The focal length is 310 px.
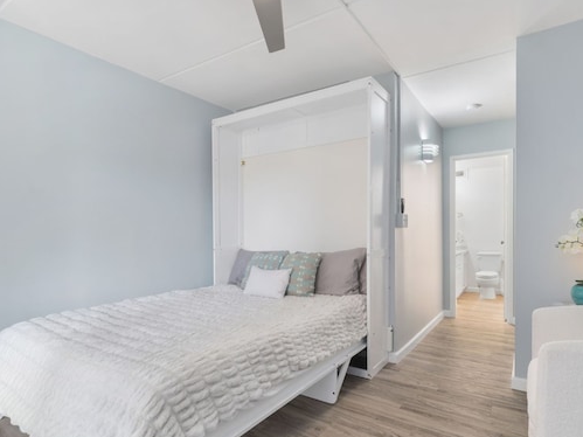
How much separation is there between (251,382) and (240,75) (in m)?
2.58

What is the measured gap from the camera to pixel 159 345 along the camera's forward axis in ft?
5.21

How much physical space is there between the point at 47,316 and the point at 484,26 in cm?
359

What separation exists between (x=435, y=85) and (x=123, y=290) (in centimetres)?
347

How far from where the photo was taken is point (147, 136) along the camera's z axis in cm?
305

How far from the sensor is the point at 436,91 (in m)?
3.15

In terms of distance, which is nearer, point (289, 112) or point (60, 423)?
point (60, 423)

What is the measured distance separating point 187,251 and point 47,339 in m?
1.68

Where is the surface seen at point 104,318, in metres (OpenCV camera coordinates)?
(-1.19, 0.64, 2.10)

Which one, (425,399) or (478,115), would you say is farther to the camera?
(478,115)

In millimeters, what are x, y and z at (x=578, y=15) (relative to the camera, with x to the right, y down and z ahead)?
(1928, -1355, 1988)

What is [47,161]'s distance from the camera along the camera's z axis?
2.46 m

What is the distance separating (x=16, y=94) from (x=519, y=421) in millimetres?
3957

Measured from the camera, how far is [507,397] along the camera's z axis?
2.08 meters

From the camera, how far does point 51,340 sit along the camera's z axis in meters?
1.68

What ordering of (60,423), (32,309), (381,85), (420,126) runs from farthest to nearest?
1. (420,126)
2. (381,85)
3. (32,309)
4. (60,423)

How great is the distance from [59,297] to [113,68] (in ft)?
6.29

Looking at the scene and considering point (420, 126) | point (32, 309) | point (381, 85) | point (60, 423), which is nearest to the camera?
point (60, 423)

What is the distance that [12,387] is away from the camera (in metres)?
1.67

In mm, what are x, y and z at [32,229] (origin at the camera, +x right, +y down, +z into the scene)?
(-1816, 83, 2368)

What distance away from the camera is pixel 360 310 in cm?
246

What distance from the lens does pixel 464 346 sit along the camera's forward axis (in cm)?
304

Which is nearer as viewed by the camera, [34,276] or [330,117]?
[34,276]
